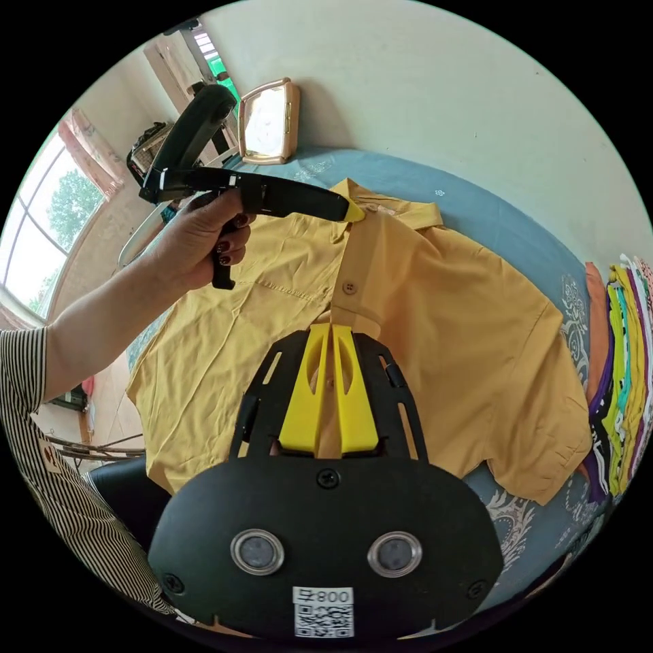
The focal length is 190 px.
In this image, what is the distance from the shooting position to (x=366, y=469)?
47 millimetres

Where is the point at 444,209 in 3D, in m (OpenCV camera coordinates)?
(0.256, -0.267, 0.322)

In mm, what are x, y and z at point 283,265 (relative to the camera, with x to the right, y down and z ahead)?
(-86, -126, 347)

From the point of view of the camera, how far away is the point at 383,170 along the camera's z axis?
0.41 m

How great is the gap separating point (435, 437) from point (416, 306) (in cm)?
18.4

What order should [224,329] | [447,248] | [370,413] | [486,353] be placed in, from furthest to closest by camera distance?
[224,329] → [447,248] → [486,353] → [370,413]

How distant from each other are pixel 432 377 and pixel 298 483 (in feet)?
0.77

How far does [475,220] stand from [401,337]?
0.34 metres

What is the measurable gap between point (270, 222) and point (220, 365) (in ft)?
1.12

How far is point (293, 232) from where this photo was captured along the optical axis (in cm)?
37.8

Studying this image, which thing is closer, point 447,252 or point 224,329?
point 447,252

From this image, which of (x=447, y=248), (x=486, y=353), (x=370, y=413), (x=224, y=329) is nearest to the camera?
(x=370, y=413)

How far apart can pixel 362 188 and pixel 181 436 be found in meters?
0.67

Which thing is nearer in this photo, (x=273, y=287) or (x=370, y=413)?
(x=370, y=413)

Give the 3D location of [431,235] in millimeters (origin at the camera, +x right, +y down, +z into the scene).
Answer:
(183, -170, 282)

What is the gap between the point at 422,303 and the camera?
0.26 m

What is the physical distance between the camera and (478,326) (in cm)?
23.0

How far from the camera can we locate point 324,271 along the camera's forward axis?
326 millimetres

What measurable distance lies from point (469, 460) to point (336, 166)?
2.524ft

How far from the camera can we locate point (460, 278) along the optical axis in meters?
0.26

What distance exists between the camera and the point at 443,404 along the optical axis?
0.688 ft

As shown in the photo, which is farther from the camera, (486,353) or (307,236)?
(307,236)

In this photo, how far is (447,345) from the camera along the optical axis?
0.23 meters
